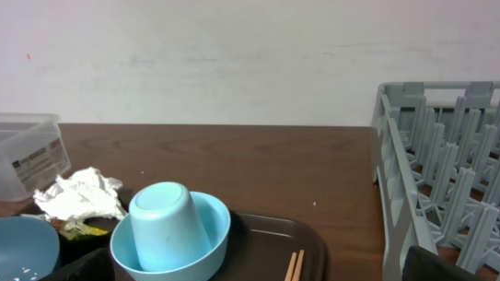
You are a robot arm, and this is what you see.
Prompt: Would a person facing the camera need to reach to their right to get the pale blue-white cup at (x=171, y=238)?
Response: Yes.

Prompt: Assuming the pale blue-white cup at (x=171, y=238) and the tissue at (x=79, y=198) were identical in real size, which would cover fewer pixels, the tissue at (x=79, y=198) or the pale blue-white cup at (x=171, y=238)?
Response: The tissue.

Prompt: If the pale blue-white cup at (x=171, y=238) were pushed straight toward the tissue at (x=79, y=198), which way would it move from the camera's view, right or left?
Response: Left.

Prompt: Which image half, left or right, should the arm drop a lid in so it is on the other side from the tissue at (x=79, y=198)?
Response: Right.

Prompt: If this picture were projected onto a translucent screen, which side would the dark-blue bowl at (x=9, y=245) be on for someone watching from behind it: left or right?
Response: Right.

